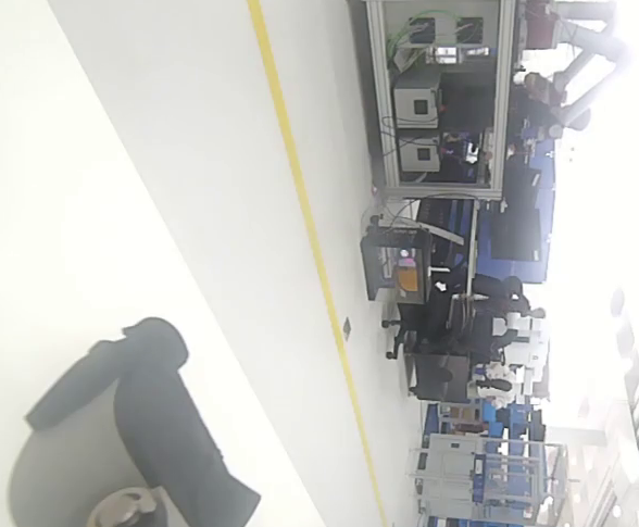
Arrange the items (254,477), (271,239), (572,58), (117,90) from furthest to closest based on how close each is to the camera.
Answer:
(572,58), (271,239), (117,90), (254,477)

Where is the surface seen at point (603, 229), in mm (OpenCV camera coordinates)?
(3732, -467, 5855)

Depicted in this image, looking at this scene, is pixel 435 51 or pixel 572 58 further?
pixel 572 58

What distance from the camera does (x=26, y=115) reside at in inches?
13.37

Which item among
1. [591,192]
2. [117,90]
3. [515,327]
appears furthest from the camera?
[591,192]

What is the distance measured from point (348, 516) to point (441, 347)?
1.86 m

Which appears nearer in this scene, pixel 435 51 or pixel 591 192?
pixel 435 51

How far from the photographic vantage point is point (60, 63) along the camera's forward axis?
36.5 centimetres

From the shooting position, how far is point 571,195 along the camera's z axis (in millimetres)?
5870

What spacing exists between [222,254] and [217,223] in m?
0.11

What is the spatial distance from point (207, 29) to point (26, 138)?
5.365 ft

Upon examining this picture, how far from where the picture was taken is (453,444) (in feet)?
16.74

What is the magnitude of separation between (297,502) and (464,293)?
3.57 m

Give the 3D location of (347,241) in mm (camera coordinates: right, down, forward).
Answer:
(208, -108, 3102)

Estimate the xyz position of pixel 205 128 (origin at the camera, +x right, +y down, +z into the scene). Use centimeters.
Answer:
(-32.2, -40.1, 181.1)

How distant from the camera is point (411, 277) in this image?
139.21 inches

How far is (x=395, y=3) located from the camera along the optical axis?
3056mm

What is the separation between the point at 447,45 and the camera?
10.183ft

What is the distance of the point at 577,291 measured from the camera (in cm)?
595.8

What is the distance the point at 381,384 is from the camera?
12.619ft

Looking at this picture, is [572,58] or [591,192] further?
[591,192]

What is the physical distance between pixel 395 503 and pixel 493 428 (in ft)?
5.70

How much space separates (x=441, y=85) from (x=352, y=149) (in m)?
0.76
